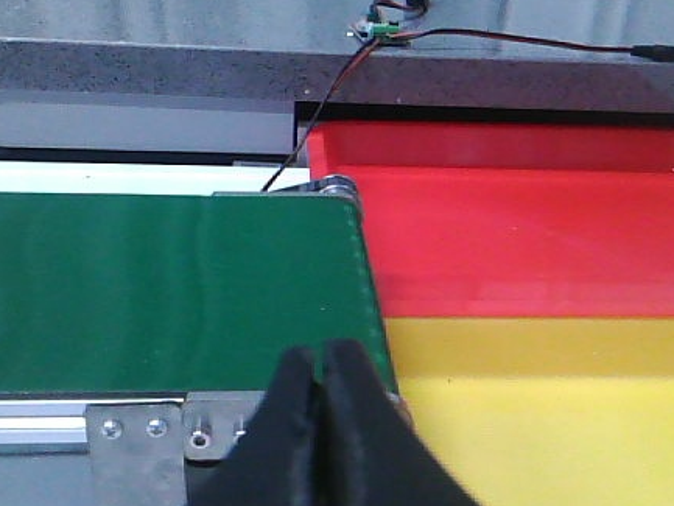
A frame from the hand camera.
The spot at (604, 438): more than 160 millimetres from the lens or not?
yes

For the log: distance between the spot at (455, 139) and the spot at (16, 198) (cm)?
33.3 centimetres

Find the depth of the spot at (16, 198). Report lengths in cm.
38.4 centimetres

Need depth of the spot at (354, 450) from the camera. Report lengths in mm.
85 millimetres

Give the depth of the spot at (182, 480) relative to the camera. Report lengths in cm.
28.7 centimetres

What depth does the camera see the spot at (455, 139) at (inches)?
23.2 inches

